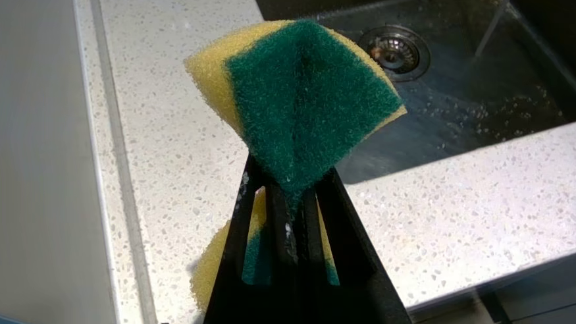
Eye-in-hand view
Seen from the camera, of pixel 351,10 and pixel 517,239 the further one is pixel 351,10.
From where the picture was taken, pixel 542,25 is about 749 mm away.
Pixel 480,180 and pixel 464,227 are 45 mm apart.
